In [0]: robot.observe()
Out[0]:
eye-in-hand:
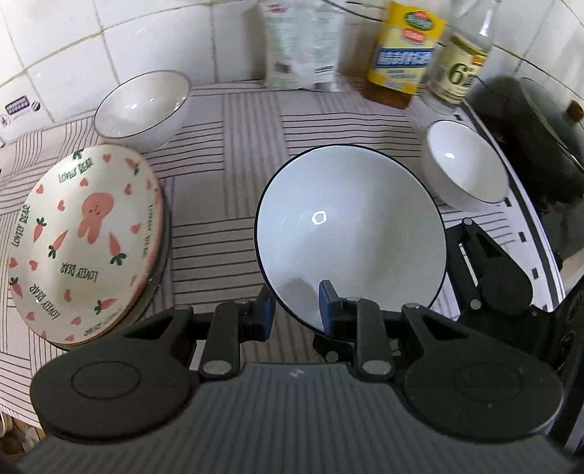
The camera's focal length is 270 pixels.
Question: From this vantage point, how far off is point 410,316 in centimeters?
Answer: 8.5

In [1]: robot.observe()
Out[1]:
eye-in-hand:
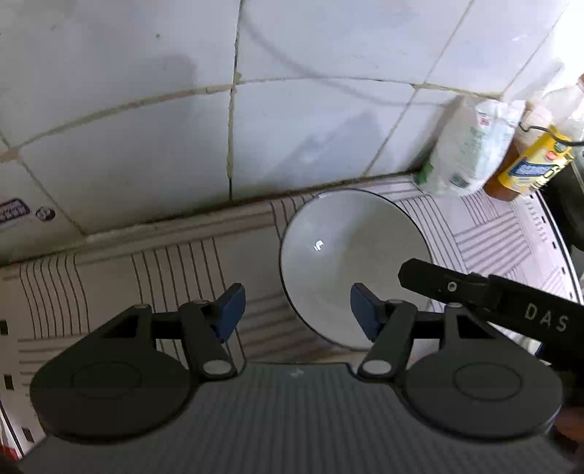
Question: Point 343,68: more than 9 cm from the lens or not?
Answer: yes

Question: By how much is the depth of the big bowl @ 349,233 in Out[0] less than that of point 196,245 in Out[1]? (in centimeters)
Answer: 3.6

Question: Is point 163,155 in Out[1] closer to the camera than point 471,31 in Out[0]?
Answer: yes

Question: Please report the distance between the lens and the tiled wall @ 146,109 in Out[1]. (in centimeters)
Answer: 13.0

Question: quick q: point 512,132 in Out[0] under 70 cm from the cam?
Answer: yes

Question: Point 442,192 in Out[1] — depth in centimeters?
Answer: 29.0

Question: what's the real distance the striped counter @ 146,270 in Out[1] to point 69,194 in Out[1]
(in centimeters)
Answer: 9.1

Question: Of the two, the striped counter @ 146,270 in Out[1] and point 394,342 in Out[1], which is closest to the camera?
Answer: point 394,342 in Out[1]

